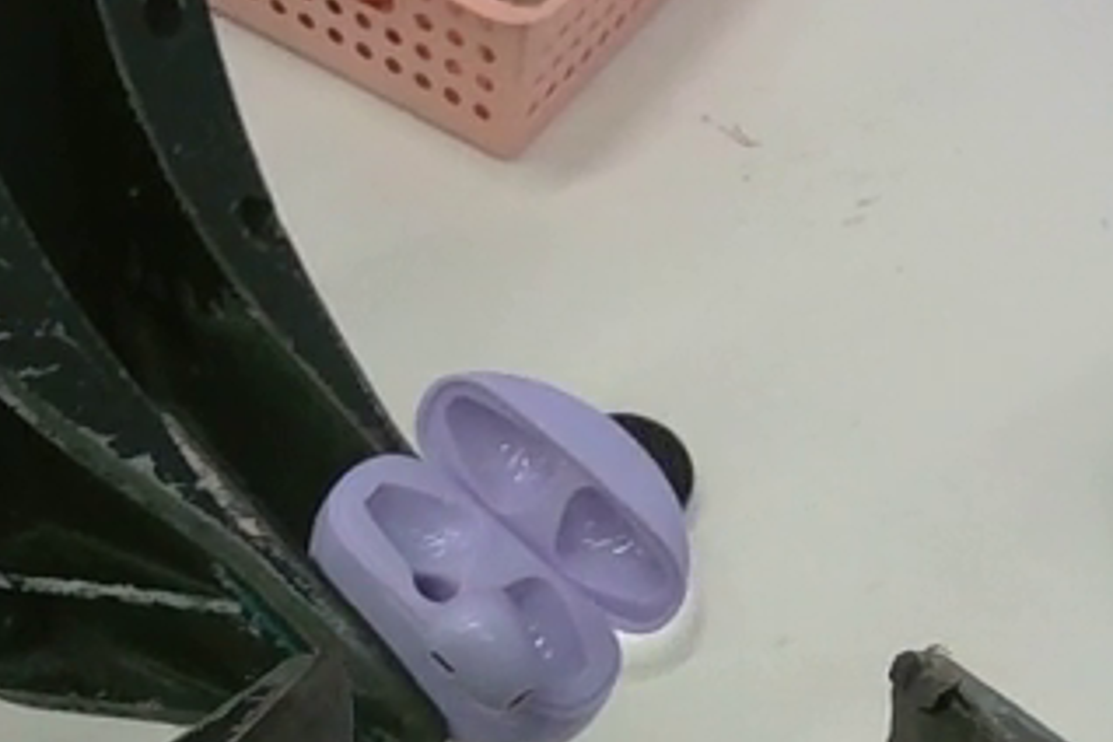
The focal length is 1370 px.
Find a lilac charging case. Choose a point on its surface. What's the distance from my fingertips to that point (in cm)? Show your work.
Where the fingertips would meet: at (620, 680), depth: about 14.9 cm
Lilac charging case: at (523, 540), depth: about 19.4 cm
Forward = object depth - fingertip depth = 19.4 - 14.9 = 4.5 cm
Right of the fingertips: about -1.4 cm
Down from the fingertips: about -1.5 cm
Total distance = sqrt(forward^2 + right^2 + down^2) = sqrt(4.5^2 + (-1.4)^2 + (-1.5)^2) = 4.9 cm
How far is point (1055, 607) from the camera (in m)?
0.50
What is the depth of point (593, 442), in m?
0.19
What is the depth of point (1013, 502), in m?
0.52
